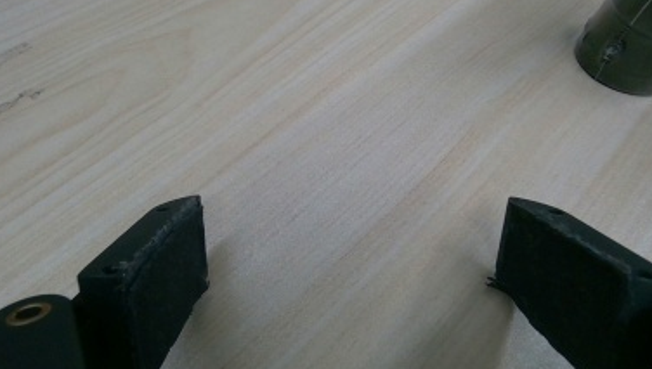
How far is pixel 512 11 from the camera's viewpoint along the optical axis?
6.30 inches

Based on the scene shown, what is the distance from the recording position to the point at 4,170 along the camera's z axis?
117 mm

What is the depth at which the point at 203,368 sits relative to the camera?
0.09m

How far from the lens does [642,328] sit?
2.40 inches

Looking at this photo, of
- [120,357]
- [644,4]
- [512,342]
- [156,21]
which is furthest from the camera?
[156,21]

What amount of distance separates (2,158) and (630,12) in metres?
0.21

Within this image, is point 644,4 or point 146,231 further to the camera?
point 644,4

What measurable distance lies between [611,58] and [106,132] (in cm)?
17.6

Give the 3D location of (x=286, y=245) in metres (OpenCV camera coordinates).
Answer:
(-0.011, 0.017, 0.107)

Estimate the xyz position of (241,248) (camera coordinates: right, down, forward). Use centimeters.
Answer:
(-2.4, 1.8, 10.6)

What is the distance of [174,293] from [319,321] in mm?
40

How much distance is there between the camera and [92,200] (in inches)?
4.42

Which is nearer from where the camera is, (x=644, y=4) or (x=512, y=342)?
(x=512, y=342)

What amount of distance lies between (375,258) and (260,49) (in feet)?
0.30

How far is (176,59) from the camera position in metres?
0.14

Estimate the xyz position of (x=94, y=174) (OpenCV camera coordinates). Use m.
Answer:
(-0.073, -0.003, 0.117)

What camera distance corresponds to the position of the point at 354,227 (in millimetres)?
110

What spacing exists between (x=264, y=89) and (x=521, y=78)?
0.310ft

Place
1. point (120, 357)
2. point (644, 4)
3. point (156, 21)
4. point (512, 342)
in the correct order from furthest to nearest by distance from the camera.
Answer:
point (156, 21)
point (644, 4)
point (512, 342)
point (120, 357)

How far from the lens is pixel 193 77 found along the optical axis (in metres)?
0.14

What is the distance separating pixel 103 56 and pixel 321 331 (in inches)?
5.12

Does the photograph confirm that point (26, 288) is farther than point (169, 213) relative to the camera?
Yes

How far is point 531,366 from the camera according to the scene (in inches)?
3.65
